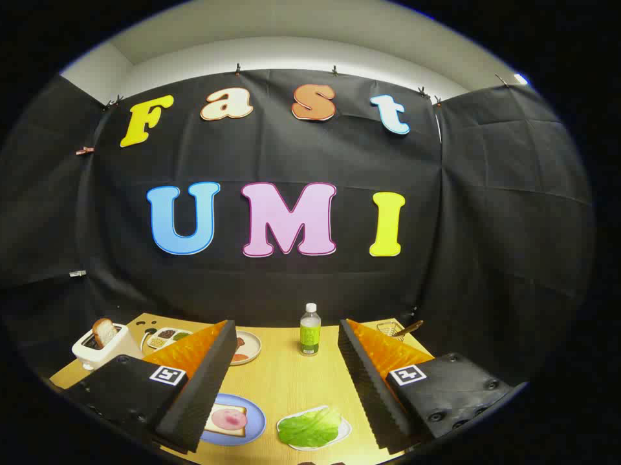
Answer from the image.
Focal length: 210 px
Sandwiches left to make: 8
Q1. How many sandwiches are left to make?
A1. 8 sandwiches

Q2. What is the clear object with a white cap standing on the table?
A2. A bottle

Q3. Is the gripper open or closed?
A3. The gripper is open.

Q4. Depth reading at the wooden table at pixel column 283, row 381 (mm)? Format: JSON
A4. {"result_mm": 441}

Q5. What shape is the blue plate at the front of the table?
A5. The blue plate is round.

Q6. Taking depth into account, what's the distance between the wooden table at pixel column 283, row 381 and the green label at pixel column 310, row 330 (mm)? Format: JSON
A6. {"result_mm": 196}

